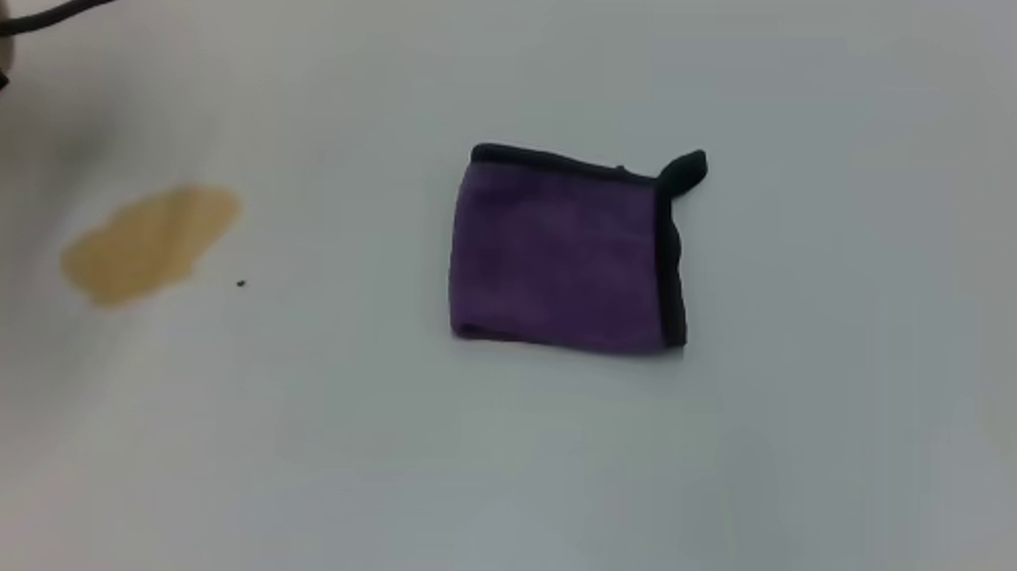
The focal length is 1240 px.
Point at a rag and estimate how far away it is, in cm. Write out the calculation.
Position in the image: (561, 254)
Opposite edges: (454, 237), (680, 255)
Size in pixels = √((680 - 454)² + (255 - 237)²) = 227 px
Physical size ≈ 11.1 cm
Depth = focal length · physical size / size in pixels = 1240 · 11.1 / 227 = 60.6 cm
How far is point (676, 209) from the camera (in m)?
0.644
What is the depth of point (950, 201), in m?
0.663
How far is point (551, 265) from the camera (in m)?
0.601
